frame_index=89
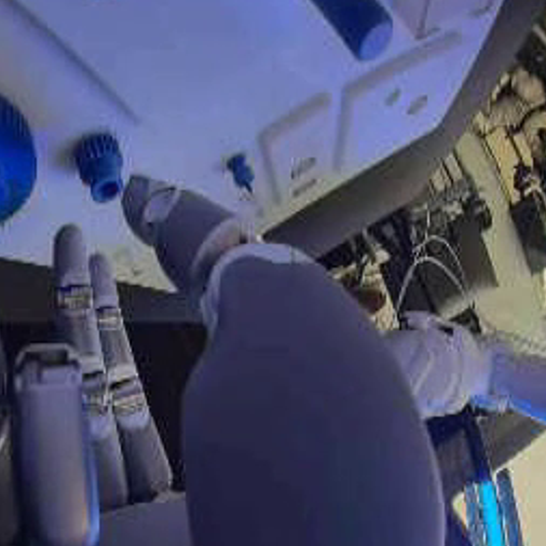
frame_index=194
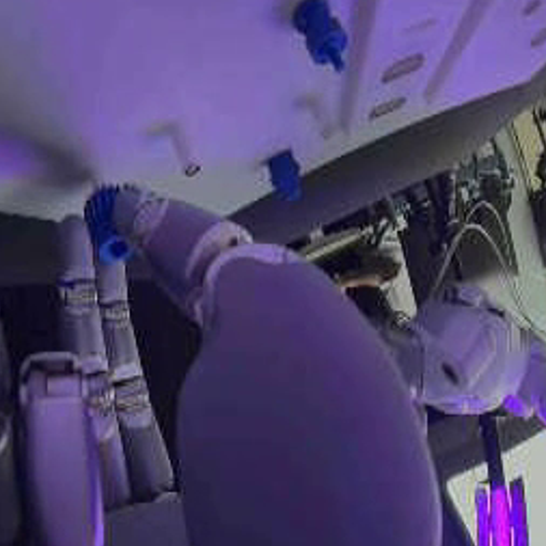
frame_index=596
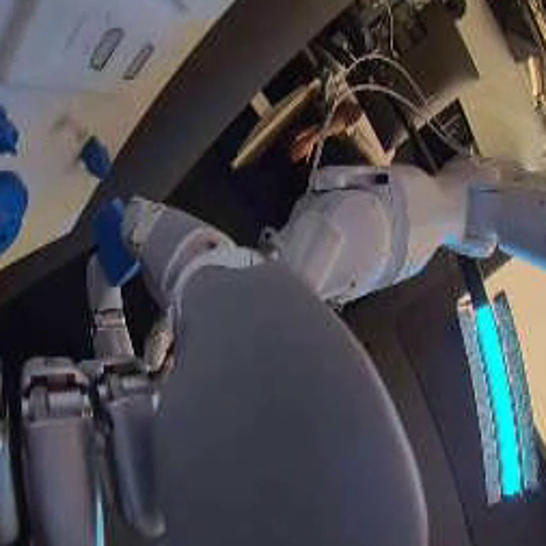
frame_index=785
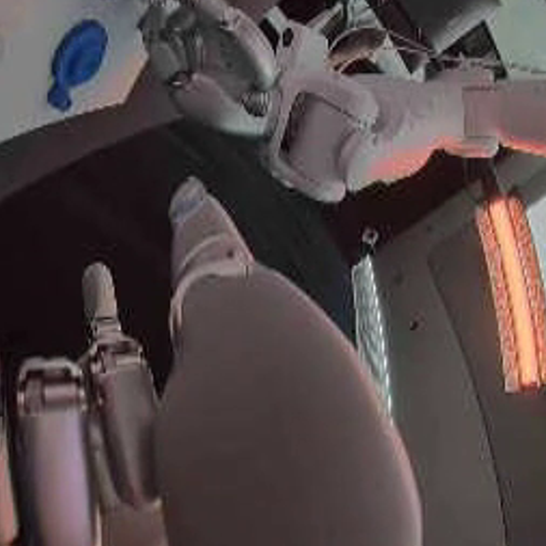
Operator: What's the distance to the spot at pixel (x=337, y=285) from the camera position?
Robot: 2.47 metres.
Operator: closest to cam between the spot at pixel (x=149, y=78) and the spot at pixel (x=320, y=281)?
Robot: The spot at pixel (x=149, y=78).
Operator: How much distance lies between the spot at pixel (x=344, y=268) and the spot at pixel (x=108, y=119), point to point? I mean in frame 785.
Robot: 2.64 metres.
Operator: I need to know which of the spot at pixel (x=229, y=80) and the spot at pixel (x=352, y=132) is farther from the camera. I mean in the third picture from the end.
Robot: The spot at pixel (x=352, y=132).
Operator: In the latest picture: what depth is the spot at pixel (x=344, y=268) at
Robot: 2.85 metres.
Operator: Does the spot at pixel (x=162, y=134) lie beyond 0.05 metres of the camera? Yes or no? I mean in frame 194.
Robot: Yes.
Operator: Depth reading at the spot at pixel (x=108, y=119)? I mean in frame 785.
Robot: 0.38 metres.
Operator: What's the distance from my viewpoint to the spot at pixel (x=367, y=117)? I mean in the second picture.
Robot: 0.18 metres.
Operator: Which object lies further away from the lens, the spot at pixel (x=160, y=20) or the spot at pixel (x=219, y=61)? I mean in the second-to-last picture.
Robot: The spot at pixel (x=219, y=61).
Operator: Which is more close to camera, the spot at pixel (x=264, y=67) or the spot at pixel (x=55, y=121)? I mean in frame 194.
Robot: The spot at pixel (x=55, y=121).
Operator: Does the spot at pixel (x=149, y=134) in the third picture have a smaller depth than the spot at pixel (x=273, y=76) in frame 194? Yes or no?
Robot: No.
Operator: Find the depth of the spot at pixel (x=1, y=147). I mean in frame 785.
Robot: 0.19 metres.
